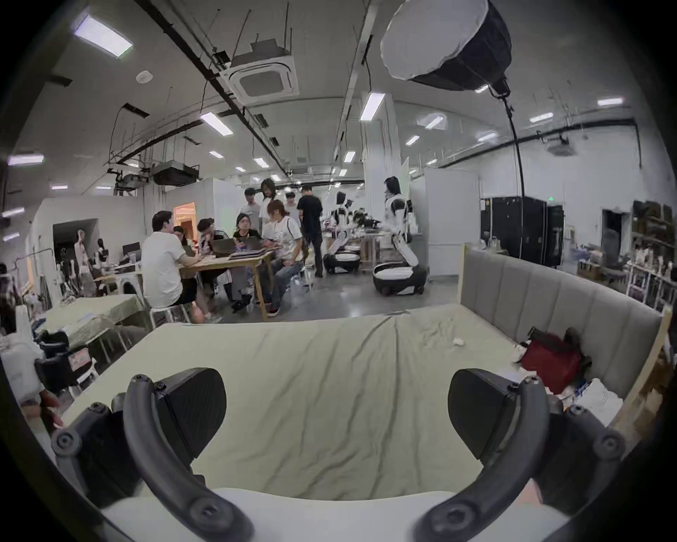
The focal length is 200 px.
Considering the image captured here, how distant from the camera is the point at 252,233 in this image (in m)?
2.472

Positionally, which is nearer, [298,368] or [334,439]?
[334,439]

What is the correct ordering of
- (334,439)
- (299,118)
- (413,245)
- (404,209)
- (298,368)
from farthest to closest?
(299,118)
(413,245)
(404,209)
(298,368)
(334,439)

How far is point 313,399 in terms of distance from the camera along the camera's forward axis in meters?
0.543

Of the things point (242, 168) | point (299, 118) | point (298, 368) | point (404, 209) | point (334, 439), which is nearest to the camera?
point (334, 439)

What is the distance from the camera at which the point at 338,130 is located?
19.132 ft

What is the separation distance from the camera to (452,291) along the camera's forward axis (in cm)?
244.2

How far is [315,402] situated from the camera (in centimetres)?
53.1

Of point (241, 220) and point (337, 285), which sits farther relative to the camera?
point (337, 285)

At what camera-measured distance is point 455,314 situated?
0.983m

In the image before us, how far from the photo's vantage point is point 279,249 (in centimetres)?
233.4

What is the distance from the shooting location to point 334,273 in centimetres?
385.7

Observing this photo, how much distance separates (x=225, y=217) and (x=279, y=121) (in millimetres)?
3977

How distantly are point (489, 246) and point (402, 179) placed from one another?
219.6 centimetres

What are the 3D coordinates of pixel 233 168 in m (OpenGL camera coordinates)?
(-4.146, 4.087, -6.591)

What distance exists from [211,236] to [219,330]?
2.041 m

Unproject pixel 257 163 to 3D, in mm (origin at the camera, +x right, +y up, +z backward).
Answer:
(-3144, 4164, -6645)

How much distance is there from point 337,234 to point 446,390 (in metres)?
3.475

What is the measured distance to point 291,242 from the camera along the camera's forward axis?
231.3 centimetres

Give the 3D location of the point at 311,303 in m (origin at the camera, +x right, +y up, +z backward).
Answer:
(-0.348, -0.411, -2.516)

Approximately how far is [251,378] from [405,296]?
87.93 inches

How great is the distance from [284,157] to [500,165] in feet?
27.396
